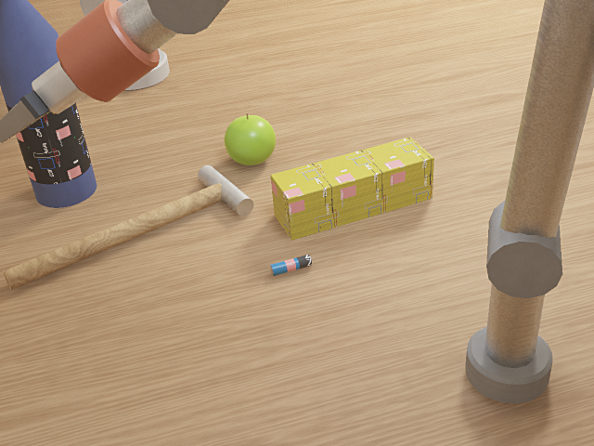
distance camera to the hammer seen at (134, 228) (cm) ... 100
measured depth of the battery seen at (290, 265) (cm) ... 93
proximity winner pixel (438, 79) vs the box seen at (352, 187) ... box seen at (352, 187)
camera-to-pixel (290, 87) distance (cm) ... 135
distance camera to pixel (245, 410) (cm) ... 77
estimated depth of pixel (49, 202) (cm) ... 109
